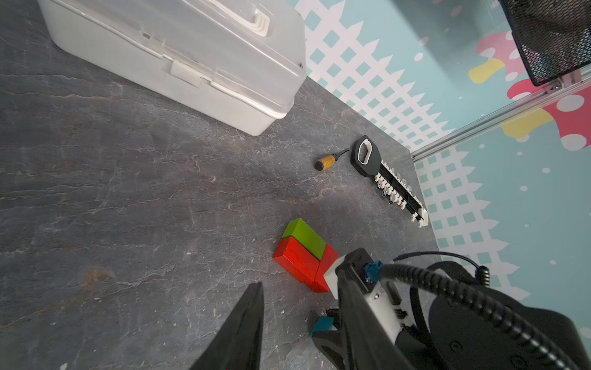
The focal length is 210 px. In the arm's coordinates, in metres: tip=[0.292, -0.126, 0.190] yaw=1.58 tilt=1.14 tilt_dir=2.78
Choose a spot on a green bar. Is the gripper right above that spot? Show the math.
Green bar: pixel (298, 230)
Going straight down, the gripper lands at: (194, 306)
Error right in the picture ≈ 0.113 m
Error up in the picture ≈ 0.090 m
Picture right, in the arm's axes = (cos(yaw), sin(yaw)) = (cos(1.58), sin(1.58)) = (-0.009, 1.000)
Picture up, in the arm's axes = (-sin(yaw), cos(yaw)) = (-1.000, -0.009)
Move = error right × picture right + error up × picture up = 0.113 × (-0.009, 1.000) + 0.090 × (-1.000, -0.009) = (-0.091, 0.112) m
Goal = tip + move = (0.292, -0.126) + (-0.091, 0.112) = (0.201, -0.014) m
Length of the move = √((-0.091)² + 0.112²) = 0.144 m
Lined up (within 0.02 m)? 0.144 ≥ 0.02, so no
